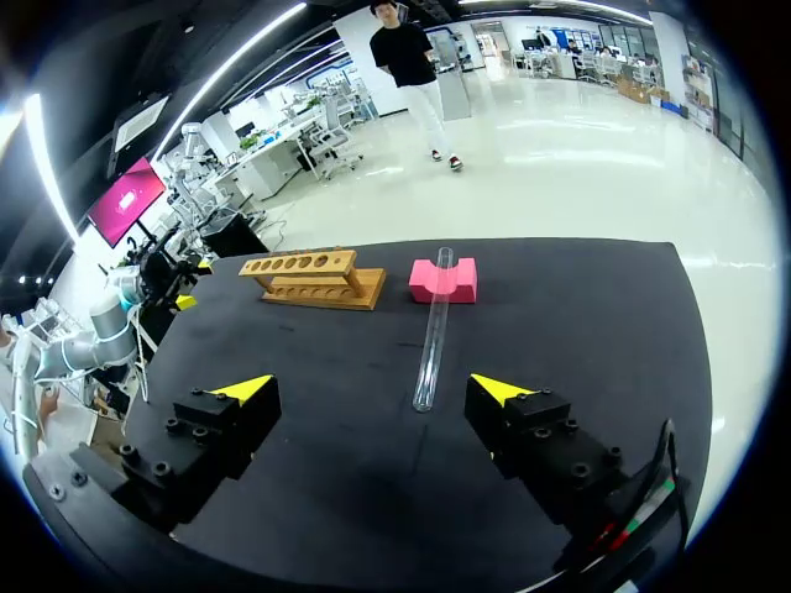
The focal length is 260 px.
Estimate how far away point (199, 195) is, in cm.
280.1
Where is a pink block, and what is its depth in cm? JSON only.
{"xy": [462, 277], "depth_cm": 29.3}
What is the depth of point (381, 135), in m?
3.545
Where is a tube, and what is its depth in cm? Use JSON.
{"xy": [438, 314], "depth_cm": 31.2}
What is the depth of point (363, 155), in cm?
317.5
